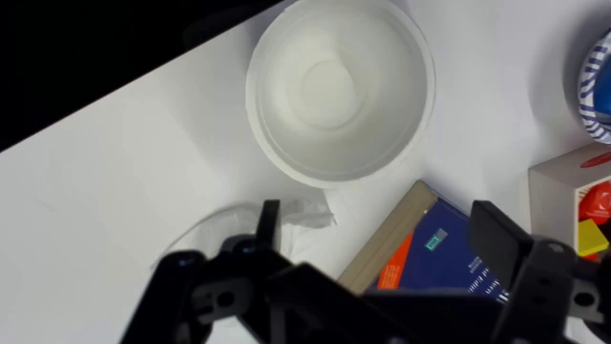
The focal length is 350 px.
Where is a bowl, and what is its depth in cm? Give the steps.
Pixel: (340, 78)
Endpoints: (246, 94), (434, 94)
Apparent span = 434 − 246 = 188 px
True span ≈ 16.2 cm
Depth = focal length × true span / apparent span = 350 × 16.2 / 188 = 30.2 cm
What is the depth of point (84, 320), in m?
0.384
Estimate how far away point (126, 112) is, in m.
0.317
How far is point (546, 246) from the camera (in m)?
0.117
